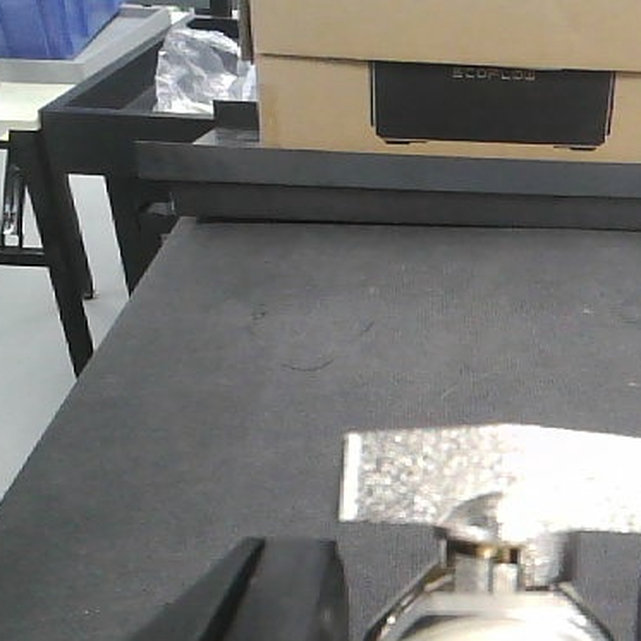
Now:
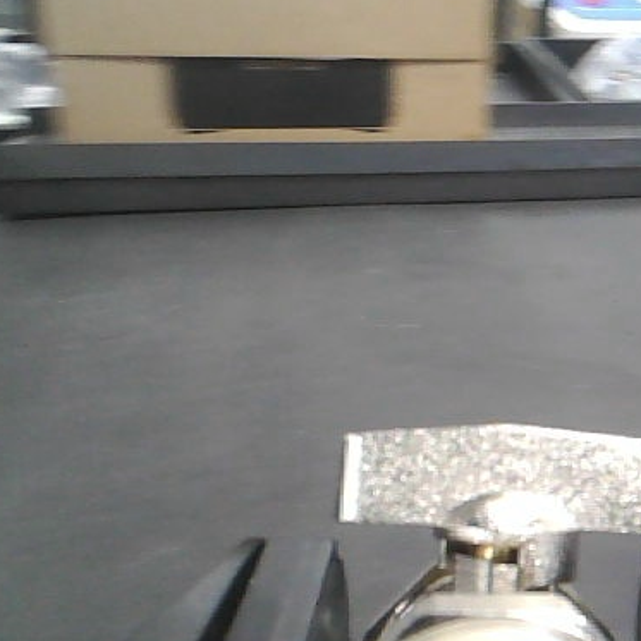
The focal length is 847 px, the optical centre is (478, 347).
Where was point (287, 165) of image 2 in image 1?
[488, 181]
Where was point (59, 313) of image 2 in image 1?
[256, 328]
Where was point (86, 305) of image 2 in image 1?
[282, 320]
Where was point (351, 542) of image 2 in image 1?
hidden
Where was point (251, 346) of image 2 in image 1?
[452, 381]
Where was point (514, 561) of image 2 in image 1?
moved
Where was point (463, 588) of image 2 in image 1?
on the gripper
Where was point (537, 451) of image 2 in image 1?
moved
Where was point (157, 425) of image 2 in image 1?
hidden
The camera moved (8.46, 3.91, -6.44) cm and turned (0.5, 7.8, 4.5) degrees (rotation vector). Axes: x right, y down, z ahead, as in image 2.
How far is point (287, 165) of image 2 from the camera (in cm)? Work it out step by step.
Same point in image 1: (488, 181)
Lens distortion: small
With the camera's turn undone = (488, 181) rotated by (-0.5, -7.8, -4.5) degrees = (359, 192)
Disparity in x = 359 − 287 = 72 px
Pixels from centre = 359 − 478 = -119 px
Depth = (focal length × move right − pixels from centre × move ahead) ÷ disparity = (847 × 8.46 − (-119) × (-6.44)) ÷ 72 = (7165.62 − 766.36) ÷ 72 = 6399.26 ÷ 72 = 88.9 cm
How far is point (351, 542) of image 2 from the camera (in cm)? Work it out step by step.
Same point in image 1: hidden, so can't triangulate
Estimated depth ≈ 53.1 cm
